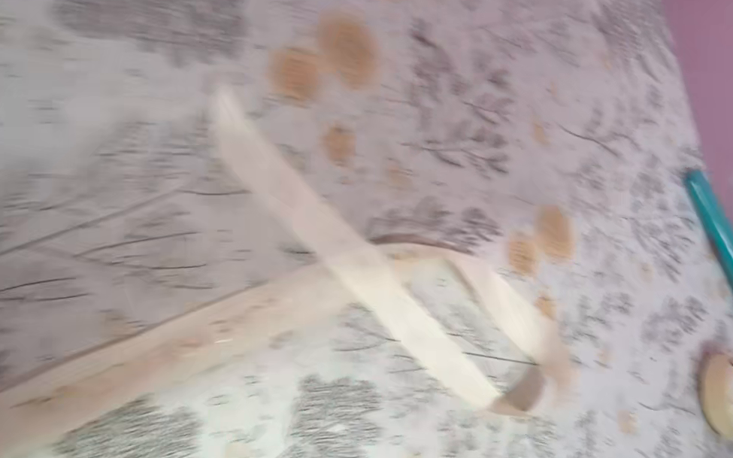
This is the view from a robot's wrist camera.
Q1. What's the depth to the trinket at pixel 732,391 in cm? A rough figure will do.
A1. 41 cm

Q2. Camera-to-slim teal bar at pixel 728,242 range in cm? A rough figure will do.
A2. 49 cm

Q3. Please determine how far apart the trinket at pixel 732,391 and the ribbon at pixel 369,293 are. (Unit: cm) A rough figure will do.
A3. 33 cm

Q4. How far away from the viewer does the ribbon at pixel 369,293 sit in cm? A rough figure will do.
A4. 27 cm

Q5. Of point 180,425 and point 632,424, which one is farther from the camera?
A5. Point 632,424

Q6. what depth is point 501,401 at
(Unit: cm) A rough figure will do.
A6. 30 cm

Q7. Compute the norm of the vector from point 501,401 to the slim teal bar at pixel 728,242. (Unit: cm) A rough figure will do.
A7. 32 cm

